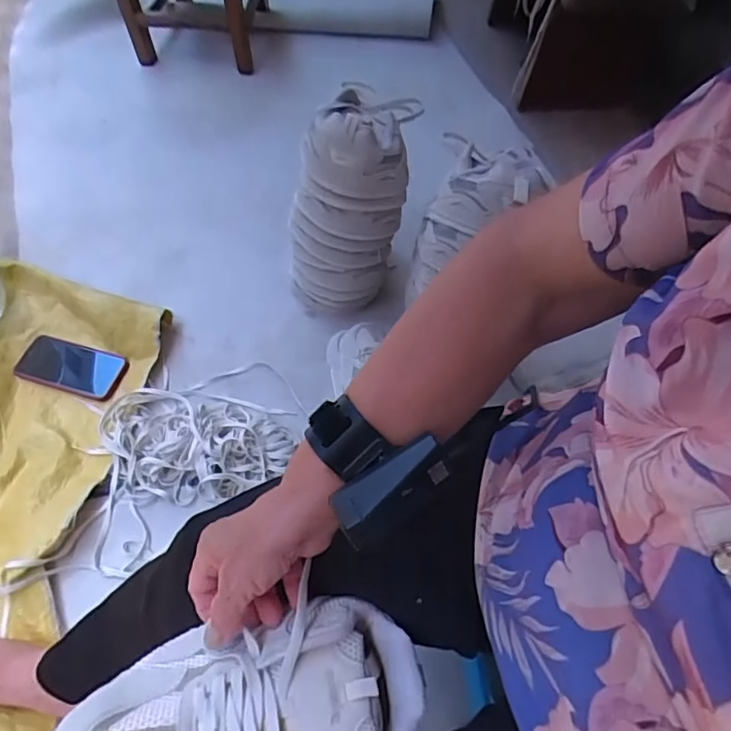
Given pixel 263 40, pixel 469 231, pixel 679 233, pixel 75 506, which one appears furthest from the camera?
pixel 263 40

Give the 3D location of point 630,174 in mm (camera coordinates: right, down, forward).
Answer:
(122, -88, 255)

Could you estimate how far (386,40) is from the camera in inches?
62.49

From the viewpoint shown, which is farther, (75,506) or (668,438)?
(75,506)

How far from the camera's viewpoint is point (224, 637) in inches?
13.99

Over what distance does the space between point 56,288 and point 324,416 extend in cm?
81.8

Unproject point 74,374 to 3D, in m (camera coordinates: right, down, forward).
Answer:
(-0.483, 0.015, 0.918)

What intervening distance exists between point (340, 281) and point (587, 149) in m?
0.85

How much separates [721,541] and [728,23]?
4.700 ft

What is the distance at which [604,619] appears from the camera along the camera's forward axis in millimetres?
277

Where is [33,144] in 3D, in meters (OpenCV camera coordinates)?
(-0.730, -0.487, 1.218)

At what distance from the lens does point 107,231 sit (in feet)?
3.57

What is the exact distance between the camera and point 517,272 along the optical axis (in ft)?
1.00

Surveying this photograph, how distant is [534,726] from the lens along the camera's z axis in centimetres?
31.9

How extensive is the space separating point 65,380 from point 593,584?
88.4 cm

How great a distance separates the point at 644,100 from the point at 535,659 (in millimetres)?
1394

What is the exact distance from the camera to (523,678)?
1.064 ft

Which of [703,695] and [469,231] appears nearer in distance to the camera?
[703,695]

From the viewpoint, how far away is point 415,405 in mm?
333

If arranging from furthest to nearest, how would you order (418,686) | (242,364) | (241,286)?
(241,286)
(242,364)
(418,686)

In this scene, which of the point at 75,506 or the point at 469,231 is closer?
the point at 469,231

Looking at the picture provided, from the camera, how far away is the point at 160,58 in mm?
1421

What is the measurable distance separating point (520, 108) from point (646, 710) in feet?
4.43
